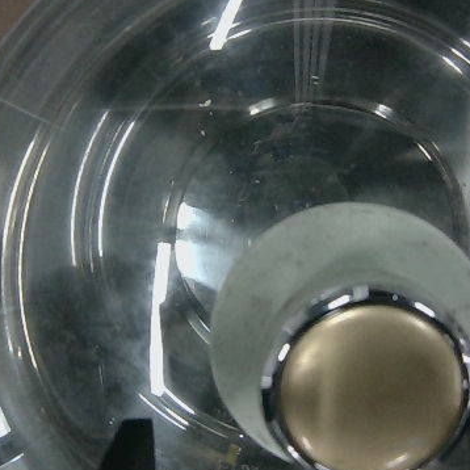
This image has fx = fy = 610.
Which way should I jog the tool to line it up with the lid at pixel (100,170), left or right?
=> left
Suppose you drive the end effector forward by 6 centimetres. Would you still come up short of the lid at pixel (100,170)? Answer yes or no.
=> yes
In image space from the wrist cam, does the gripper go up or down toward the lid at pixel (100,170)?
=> up
